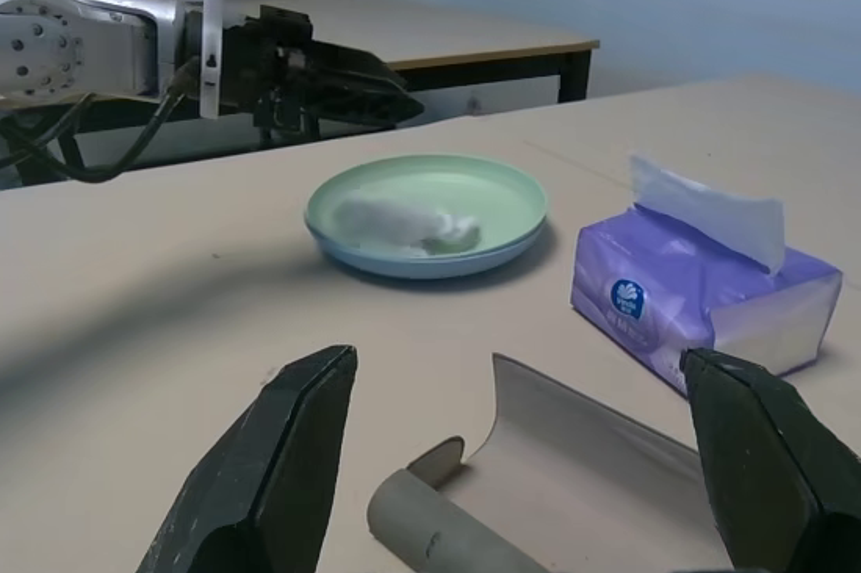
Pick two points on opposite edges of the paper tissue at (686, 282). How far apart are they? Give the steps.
Physical span ≈ 14.7 cm
Opposite edges: (576, 248), (826, 327)
Span in the image = √((826 − 576)² + (327 − 248)²) = 262 px
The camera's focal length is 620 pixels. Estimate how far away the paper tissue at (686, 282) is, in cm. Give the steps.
Depth = focal length × physical span / span in the image = 620 × 14.7 / 262 = 34.8 cm
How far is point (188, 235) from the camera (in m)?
0.490
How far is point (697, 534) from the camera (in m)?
0.253
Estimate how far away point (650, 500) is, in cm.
25.8
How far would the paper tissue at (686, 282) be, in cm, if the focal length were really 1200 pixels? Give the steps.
Depth = focal length × physical span / span in the image = 1200 × 14.7 / 262 = 67.3 cm
